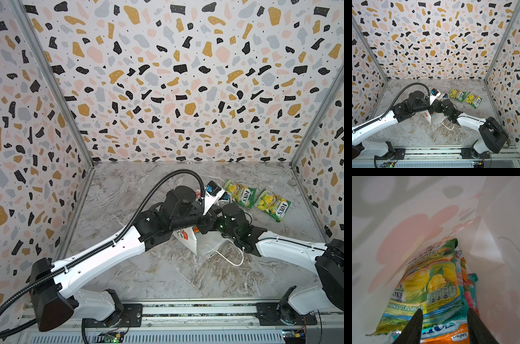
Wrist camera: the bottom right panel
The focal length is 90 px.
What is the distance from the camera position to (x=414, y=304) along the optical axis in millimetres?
144

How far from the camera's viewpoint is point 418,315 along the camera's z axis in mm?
83

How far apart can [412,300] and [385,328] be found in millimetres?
52

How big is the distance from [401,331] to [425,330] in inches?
1.51

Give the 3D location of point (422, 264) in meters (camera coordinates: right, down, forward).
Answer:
(-0.023, 0.008, 0.172)

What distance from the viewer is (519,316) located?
14.7 centimetres

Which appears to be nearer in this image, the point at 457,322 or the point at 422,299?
the point at 457,322

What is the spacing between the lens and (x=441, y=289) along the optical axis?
121 millimetres

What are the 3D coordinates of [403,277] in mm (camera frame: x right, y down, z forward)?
(-61, 31, 186)

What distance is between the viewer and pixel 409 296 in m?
0.156

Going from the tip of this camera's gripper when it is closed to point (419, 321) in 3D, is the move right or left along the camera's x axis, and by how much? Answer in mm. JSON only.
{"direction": "left", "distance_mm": 23}

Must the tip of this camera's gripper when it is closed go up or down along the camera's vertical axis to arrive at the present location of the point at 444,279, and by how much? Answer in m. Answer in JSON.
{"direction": "up", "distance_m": 0.026}

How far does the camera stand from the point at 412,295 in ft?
0.503

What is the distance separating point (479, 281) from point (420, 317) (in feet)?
0.566

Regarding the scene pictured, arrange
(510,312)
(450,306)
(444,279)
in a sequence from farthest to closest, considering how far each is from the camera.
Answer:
1. (510,312)
2. (444,279)
3. (450,306)

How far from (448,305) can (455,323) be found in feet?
0.068

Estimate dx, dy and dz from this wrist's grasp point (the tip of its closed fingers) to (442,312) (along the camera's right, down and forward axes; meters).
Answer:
(0.000, 0.007, 0.014)

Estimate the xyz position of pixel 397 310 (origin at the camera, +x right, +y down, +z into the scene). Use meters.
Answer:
(-0.060, 0.074, 0.155)

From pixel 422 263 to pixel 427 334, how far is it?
99 millimetres

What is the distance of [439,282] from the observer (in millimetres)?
129

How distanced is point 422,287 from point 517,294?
0.173 meters

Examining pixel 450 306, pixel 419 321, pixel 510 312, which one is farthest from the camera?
pixel 510 312

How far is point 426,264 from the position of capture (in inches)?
6.54

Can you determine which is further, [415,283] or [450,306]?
[415,283]

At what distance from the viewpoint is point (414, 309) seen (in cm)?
13.8

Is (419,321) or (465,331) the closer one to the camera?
(419,321)

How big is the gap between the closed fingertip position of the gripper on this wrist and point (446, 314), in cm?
1.5
